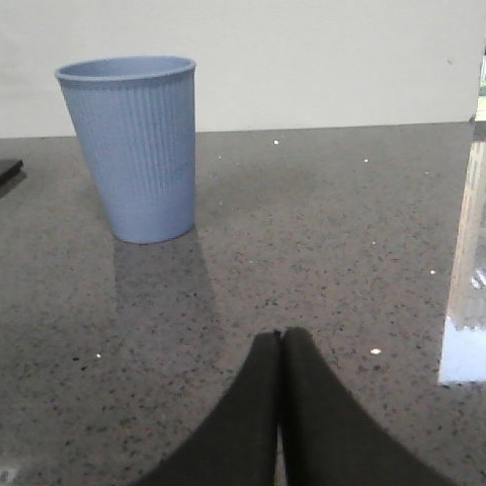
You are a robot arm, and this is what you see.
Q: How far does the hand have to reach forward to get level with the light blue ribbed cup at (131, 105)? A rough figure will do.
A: 18 centimeters
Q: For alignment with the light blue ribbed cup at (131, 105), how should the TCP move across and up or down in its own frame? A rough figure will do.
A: 8 centimeters left, then 4 centimeters up
